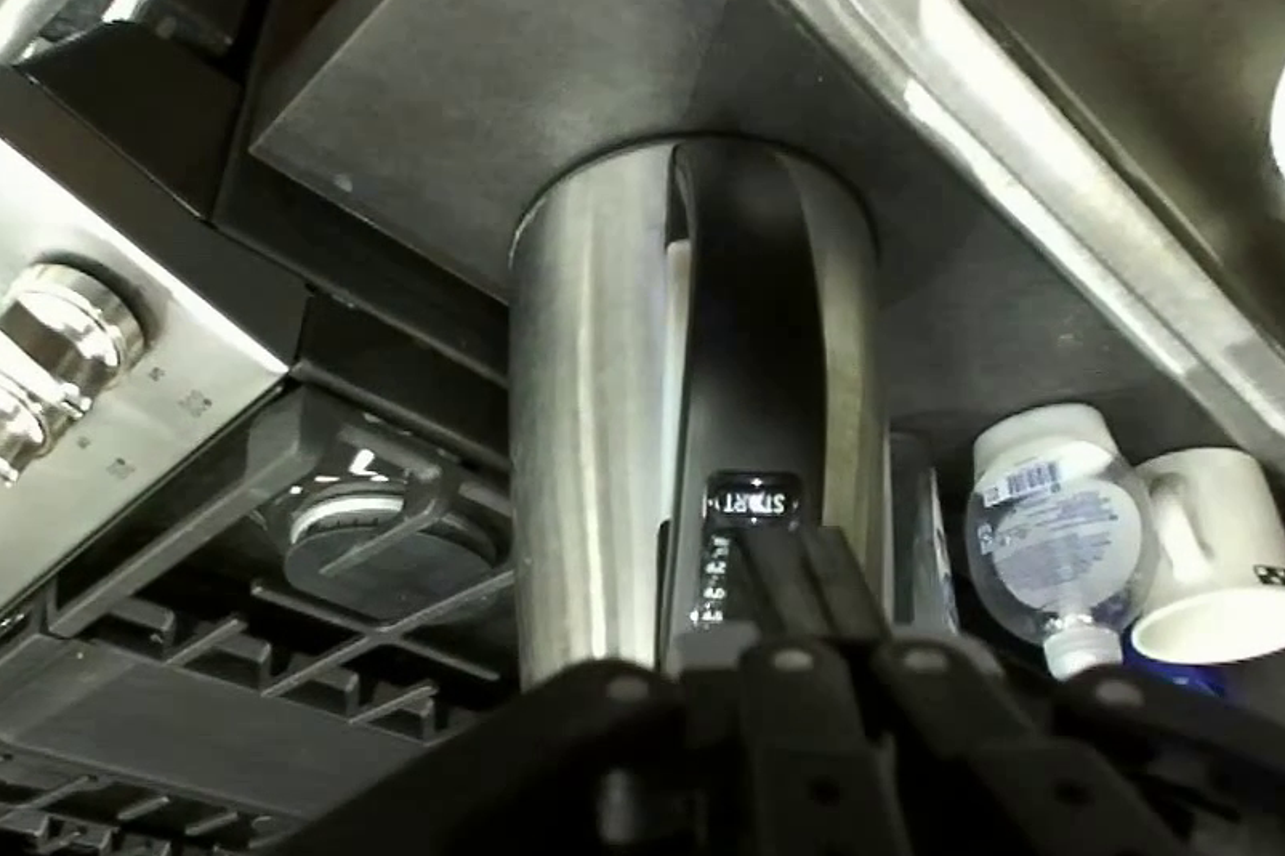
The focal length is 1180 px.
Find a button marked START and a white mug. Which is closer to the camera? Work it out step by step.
Button marked START: pixel (753, 499), depth ≈ 30.3 cm
White mug: pixel (1224, 557), depth ≈ 56.8 cm
Depths: 30.3 < 56.8
Closer to the camera: button marked START
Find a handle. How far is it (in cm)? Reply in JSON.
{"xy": [752, 300], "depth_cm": 31.4}
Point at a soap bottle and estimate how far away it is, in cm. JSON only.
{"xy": [1058, 531], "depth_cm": 55.6}
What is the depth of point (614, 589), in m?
0.384
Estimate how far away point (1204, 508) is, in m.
0.581
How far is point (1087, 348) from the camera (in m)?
0.538
